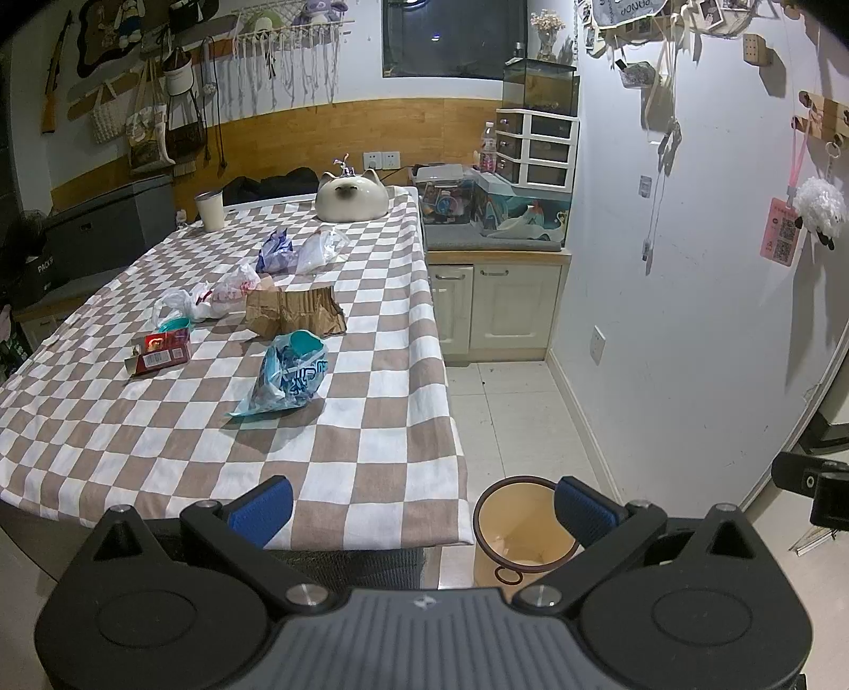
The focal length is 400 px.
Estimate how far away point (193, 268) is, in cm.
68.0
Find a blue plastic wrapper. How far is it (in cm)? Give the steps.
Pixel: (293, 370)
Opposite edges: (268, 411), (312, 333)
Span in pixels = √((312 - 268)² + (411 - 333)²) = 90 px
Physical span ≈ 7.8 cm
Distance = focal length × physical span / span in pixels = 400 × 7.8 / 90 = 34.7 cm
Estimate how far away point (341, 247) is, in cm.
70.5
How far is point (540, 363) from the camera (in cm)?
167.9
